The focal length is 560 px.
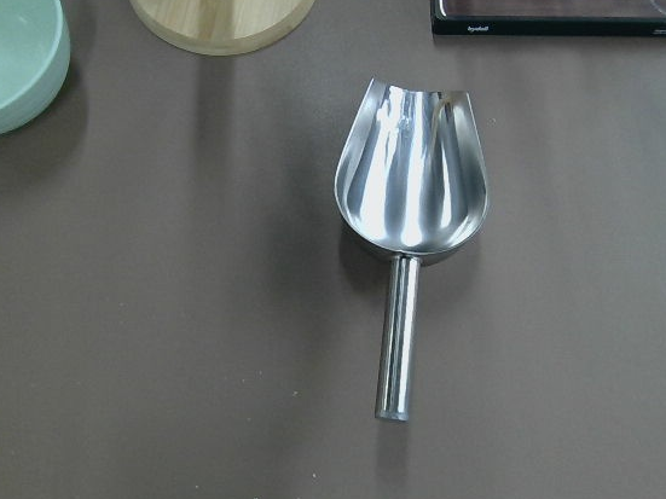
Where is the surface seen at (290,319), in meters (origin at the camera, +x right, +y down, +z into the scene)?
(-0.027, 0.045, 0.361)

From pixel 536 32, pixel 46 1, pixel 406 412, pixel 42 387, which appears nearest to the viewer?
pixel 406 412

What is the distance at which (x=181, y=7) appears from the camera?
0.417 meters

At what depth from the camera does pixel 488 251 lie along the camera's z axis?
37.3cm

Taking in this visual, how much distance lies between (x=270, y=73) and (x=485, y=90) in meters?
0.159

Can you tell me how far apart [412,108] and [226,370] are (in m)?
0.215

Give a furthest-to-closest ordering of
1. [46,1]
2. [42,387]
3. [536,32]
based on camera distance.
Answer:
1. [536,32]
2. [46,1]
3. [42,387]

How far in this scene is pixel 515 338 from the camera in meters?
0.356

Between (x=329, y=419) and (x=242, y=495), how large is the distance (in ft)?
0.218

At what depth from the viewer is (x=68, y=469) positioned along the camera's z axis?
1.101 feet

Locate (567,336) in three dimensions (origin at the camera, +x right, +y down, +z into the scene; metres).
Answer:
(0.152, 0.056, 0.356)

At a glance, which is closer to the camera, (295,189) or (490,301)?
(490,301)

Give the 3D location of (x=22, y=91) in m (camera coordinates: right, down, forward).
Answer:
(-0.189, -0.097, 0.347)

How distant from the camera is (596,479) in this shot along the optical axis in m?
0.331

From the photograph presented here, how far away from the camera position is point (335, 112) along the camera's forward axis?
403 mm

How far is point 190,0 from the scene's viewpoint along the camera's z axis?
0.419 metres

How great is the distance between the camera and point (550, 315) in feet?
1.181

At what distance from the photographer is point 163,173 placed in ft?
1.280

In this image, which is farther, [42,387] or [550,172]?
[550,172]

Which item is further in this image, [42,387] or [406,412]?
[42,387]

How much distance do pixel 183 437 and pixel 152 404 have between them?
0.092ft

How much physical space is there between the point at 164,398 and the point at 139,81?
226mm

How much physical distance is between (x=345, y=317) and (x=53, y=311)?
186 mm
